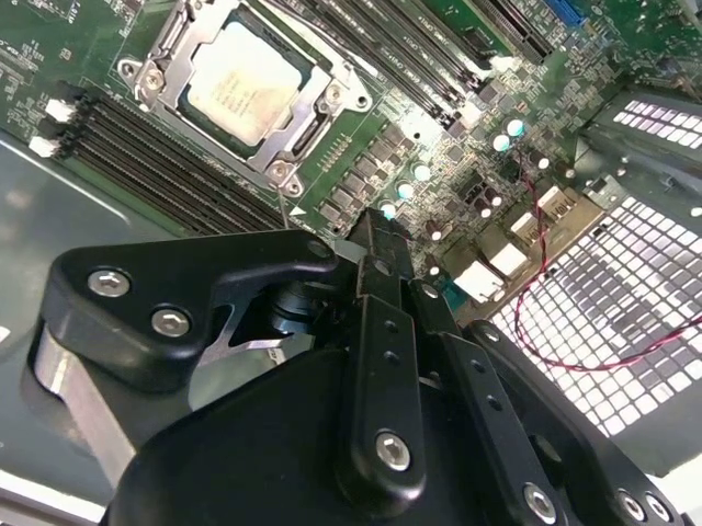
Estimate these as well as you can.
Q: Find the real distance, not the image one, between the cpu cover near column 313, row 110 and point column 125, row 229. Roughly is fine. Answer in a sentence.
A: It's about 0.11 meters.
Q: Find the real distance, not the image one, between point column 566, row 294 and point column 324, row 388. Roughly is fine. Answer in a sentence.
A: It's about 0.16 meters.
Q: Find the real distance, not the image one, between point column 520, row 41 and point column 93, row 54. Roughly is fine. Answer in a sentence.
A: It's about 0.19 meters.
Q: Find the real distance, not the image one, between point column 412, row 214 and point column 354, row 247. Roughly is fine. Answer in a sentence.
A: It's about 0.11 meters.
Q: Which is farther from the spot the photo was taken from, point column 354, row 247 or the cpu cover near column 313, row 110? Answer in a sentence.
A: The farther one is the cpu cover near column 313, row 110.
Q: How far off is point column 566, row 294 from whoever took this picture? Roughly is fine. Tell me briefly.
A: Somewhere near 0.20 meters.
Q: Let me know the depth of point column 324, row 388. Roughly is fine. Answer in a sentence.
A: Point column 324, row 388 sits about 0.08 meters away.
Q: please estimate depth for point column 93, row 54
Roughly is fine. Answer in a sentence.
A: That's 0.20 meters.
